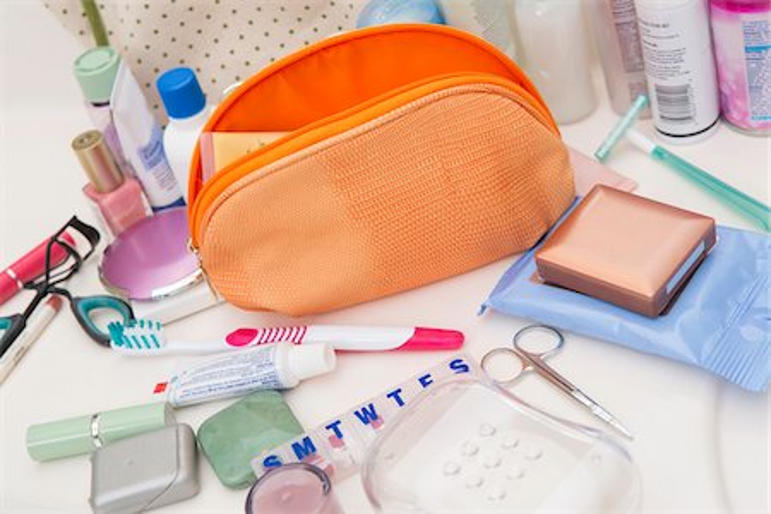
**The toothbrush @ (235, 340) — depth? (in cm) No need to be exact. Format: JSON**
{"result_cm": 87}

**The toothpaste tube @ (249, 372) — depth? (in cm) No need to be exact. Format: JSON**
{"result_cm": 84}

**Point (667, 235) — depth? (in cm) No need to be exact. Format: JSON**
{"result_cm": 80}

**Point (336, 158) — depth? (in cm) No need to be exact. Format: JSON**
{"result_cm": 81}

